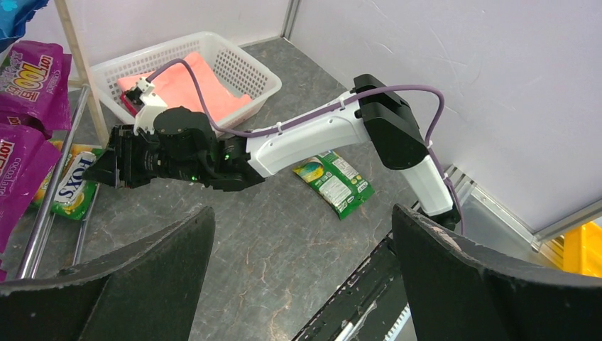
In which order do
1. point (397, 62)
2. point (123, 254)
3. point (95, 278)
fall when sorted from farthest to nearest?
1. point (397, 62)
2. point (123, 254)
3. point (95, 278)

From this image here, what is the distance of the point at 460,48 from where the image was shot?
76.3cm

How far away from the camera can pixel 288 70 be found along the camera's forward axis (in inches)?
38.07

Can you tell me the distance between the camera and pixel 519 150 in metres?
0.777

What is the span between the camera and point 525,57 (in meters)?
0.681

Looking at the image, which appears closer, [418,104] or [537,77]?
[537,77]

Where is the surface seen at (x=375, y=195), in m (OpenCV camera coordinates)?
(0.173, 0.059, 0.757)

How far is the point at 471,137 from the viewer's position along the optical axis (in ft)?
2.771

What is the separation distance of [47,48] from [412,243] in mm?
504

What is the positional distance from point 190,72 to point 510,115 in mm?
773

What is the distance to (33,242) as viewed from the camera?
1.034 ft

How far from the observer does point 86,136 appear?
62.0cm

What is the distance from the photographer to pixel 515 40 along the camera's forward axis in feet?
2.230

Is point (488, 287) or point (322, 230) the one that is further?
point (322, 230)

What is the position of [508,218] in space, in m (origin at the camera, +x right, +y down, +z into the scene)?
(0.565, 0.130, 0.847)

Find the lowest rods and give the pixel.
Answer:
[43, 209]

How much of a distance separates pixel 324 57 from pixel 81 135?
0.759 metres

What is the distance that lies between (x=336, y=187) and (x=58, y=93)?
512 millimetres
